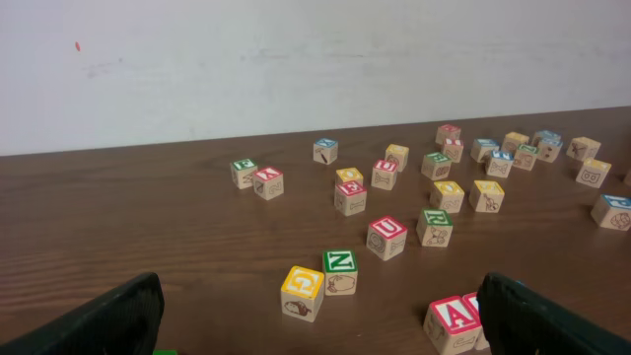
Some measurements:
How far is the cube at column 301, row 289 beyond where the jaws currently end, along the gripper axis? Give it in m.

0.128m

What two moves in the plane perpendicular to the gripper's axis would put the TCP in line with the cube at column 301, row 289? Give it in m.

Left: 0.013m, down: 0.129m

